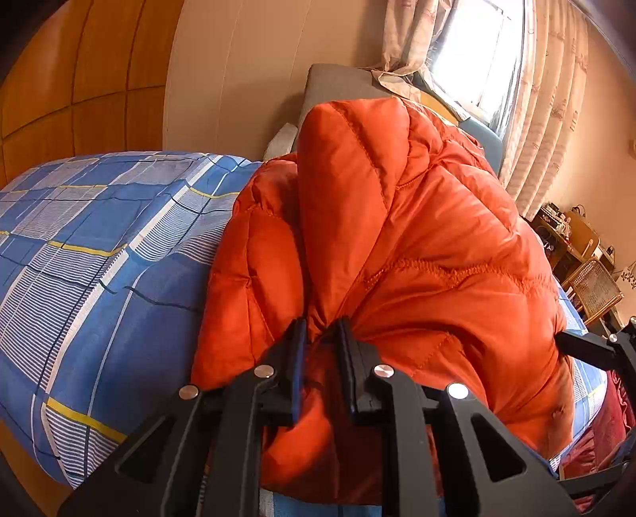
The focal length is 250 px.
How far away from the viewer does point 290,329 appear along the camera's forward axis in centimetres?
10.6

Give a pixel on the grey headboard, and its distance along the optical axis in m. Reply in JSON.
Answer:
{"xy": [338, 84], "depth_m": 0.832}

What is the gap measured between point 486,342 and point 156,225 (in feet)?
0.968

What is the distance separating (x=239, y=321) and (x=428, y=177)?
0.136 metres

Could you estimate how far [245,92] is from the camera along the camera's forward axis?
1.057 meters

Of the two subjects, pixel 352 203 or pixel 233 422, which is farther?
pixel 352 203

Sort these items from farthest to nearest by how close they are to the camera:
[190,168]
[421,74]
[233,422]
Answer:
[421,74] → [190,168] → [233,422]

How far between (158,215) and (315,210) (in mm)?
211

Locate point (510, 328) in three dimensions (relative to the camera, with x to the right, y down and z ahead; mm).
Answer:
(97, 31, 92)

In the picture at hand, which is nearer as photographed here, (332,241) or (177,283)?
(332,241)

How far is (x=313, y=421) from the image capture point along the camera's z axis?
8.0 cm

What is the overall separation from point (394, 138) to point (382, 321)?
4.12 inches

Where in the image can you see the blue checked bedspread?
(99, 255)

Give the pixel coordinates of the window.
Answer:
(477, 60)

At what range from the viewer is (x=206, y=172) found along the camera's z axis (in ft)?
1.144

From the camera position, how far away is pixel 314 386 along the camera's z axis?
9.4 cm

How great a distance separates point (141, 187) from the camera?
281 mm

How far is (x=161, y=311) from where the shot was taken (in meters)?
0.153

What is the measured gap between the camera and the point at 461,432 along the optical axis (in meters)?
0.046

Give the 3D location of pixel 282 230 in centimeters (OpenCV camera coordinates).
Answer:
(-2.0, -2.0, 13.6)
